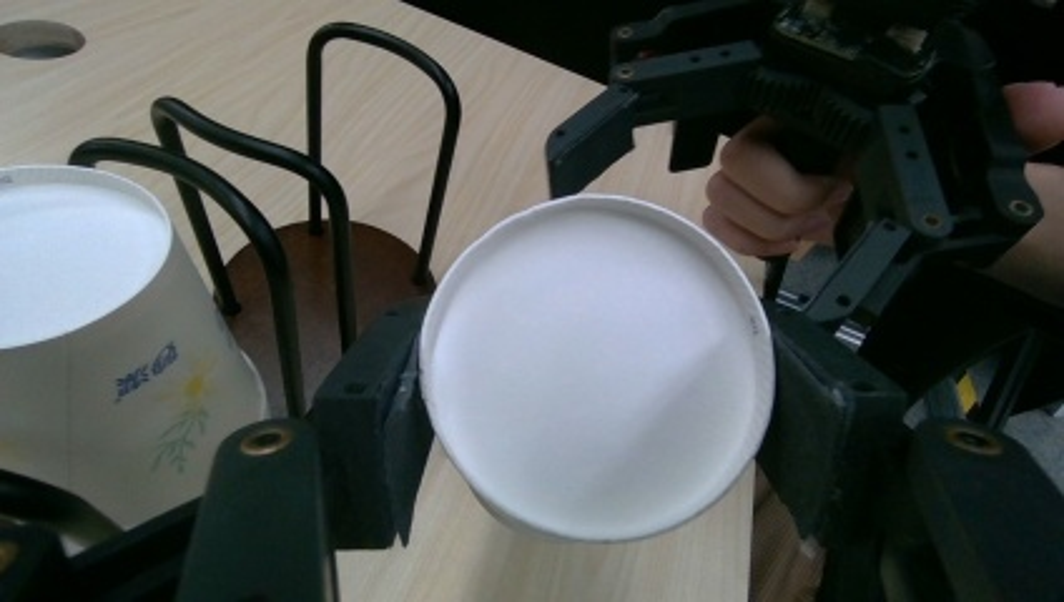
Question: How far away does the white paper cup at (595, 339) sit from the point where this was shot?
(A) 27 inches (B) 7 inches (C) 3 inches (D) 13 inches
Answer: C

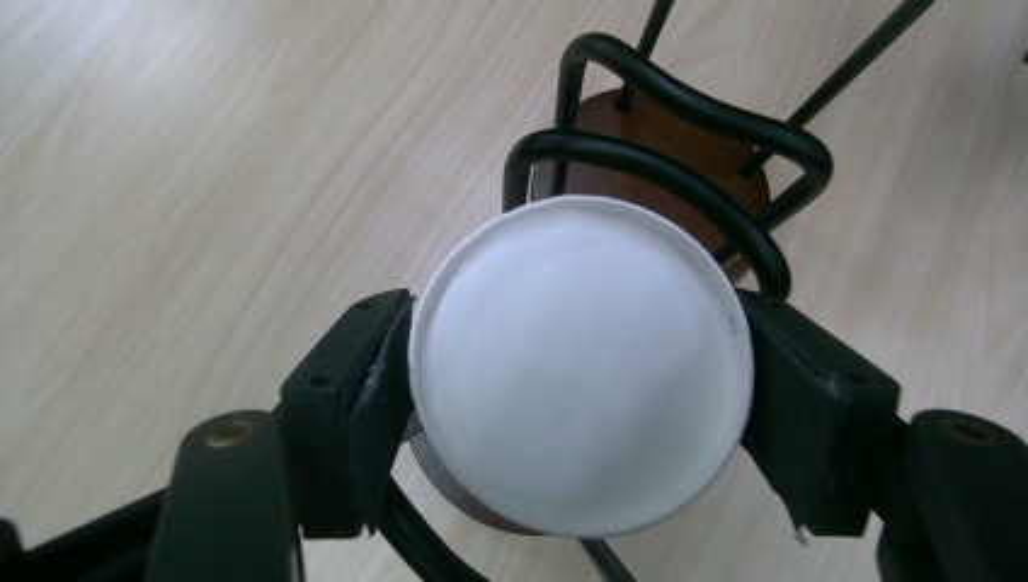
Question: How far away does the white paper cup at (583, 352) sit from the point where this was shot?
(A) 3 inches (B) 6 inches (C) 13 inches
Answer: A

